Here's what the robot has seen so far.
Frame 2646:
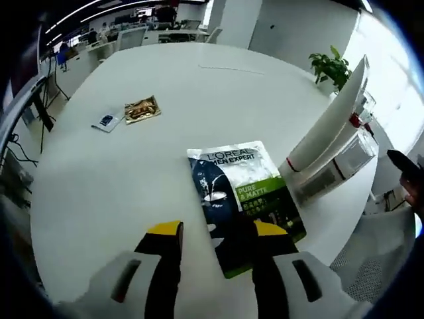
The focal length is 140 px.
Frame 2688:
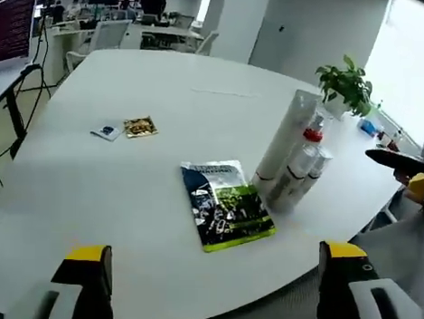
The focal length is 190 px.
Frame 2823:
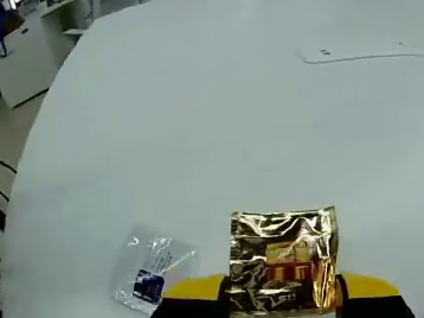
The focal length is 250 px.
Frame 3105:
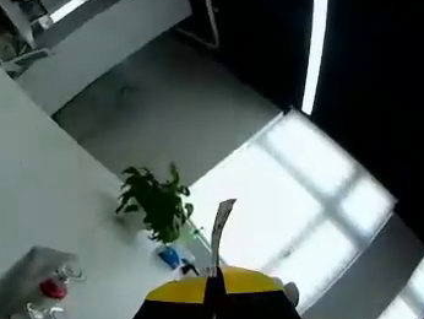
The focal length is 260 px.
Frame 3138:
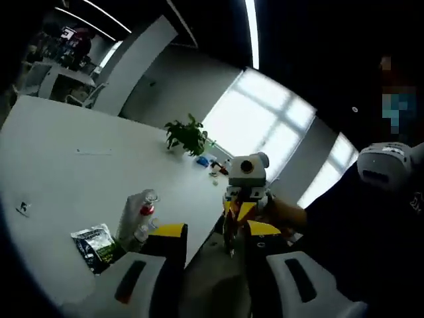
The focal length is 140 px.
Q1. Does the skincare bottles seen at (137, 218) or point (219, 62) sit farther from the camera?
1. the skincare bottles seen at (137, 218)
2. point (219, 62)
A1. 2. point (219, 62)

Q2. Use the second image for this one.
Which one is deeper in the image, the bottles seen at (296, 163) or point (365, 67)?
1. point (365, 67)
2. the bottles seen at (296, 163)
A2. 1. point (365, 67)

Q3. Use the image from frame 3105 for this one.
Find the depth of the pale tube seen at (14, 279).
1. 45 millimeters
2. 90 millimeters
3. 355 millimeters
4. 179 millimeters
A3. 4. 179 millimeters

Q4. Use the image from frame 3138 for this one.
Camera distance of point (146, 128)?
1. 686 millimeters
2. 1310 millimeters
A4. 2. 1310 millimeters

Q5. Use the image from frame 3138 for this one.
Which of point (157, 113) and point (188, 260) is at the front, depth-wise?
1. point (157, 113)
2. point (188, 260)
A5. 2. point (188, 260)

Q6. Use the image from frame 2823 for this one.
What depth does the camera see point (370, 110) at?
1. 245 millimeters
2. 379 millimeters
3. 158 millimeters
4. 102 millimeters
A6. 1. 245 millimeters

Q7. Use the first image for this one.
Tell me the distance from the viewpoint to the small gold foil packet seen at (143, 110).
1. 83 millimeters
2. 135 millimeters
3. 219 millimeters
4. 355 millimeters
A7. 3. 219 millimeters

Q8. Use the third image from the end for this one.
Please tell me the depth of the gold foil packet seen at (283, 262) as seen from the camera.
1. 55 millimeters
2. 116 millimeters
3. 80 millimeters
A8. 2. 116 millimeters

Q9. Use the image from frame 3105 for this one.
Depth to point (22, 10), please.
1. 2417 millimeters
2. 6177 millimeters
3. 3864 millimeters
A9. 1. 2417 millimeters

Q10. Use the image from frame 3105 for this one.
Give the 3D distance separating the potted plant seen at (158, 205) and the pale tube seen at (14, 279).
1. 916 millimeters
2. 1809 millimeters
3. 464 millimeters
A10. 1. 916 millimeters

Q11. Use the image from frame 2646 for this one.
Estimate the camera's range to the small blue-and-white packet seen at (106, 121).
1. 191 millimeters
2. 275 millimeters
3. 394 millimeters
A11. 1. 191 millimeters

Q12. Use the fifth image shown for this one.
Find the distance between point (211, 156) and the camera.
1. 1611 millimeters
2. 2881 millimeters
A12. 1. 1611 millimeters

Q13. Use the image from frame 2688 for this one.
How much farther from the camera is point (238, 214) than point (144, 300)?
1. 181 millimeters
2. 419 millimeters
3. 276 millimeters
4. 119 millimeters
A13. 4. 119 millimeters

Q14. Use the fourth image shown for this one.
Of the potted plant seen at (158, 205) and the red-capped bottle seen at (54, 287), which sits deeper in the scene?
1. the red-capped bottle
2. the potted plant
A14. 2. the potted plant

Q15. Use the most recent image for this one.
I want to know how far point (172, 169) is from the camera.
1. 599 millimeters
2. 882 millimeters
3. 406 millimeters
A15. 2. 882 millimeters

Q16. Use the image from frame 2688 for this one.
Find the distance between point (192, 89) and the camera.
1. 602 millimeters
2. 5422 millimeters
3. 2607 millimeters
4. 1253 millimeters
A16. 1. 602 millimeters

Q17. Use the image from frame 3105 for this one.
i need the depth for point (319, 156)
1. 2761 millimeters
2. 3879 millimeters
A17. 1. 2761 millimeters

